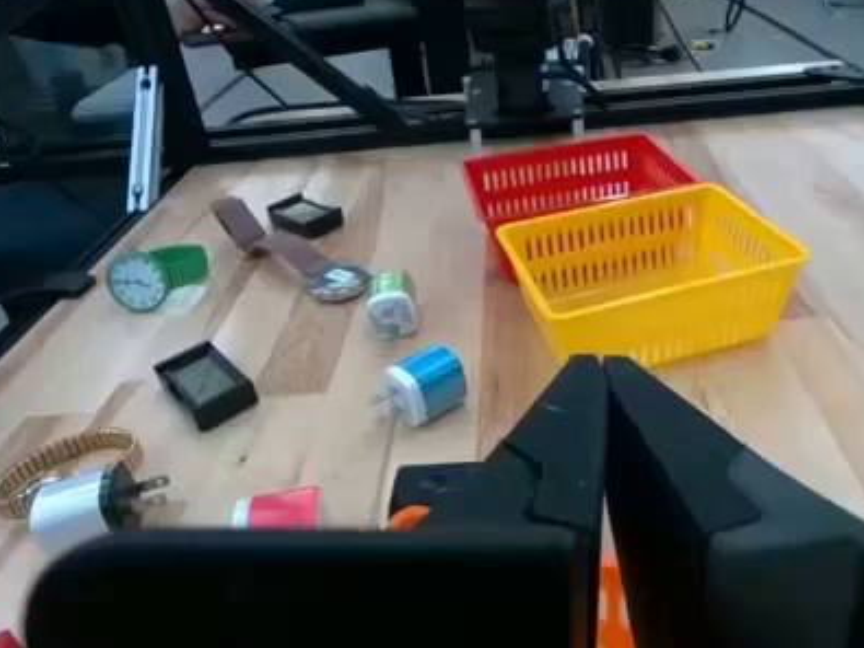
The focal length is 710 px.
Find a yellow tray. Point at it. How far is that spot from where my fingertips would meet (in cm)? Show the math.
Where the fingertips would meet: at (602, 385), depth: about 10.9 cm
Yellow tray: at (692, 303), depth: about 36.8 cm
Ahead = object depth - fingertip depth = 36.8 - 10.9 = 25.9 cm
Right of the fingertips: about 7.2 cm
Down from the fingertips: about 0.2 cm
Total distance = sqrt(ahead^2 + right^2 + down^2) = sqrt(25.9^2 + 7.2^2 + 0.2^2) = 26.9 cm
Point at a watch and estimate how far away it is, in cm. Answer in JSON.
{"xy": [162, 270], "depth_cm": 49.7}
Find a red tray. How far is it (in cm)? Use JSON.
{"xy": [565, 176], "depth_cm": 56.6}
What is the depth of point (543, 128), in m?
0.743
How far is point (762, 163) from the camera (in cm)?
64.5
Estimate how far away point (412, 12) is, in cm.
114.6
